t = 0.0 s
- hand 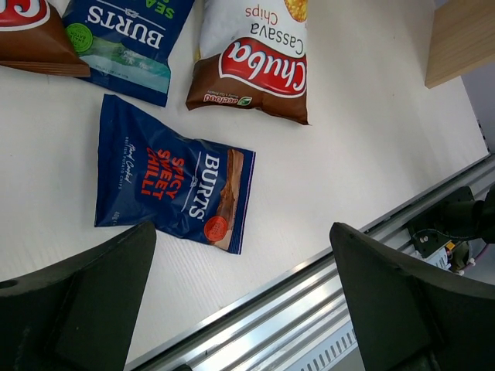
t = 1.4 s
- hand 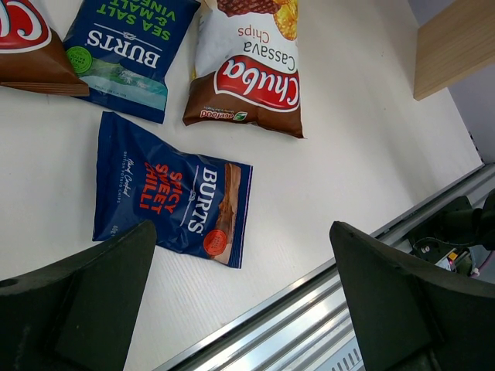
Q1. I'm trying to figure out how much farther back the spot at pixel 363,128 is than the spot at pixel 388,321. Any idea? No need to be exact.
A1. 44 cm

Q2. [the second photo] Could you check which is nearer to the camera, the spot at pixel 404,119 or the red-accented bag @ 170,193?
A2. the red-accented bag @ 170,193

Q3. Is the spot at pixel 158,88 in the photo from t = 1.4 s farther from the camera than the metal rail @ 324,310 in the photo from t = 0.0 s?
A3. no

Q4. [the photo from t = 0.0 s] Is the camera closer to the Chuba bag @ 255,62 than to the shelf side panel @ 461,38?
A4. yes

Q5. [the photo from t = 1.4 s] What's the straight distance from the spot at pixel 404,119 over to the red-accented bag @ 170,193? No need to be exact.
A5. 49 cm

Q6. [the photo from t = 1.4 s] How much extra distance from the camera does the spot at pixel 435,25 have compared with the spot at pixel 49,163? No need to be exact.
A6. 32 cm

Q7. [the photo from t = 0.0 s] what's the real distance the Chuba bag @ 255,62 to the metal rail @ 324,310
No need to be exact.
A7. 34 cm

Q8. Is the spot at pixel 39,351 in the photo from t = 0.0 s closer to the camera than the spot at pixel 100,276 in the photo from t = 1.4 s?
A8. yes

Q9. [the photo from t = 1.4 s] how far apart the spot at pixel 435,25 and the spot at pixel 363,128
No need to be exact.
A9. 33 cm

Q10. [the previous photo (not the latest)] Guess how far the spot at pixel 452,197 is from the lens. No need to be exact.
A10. 57 cm

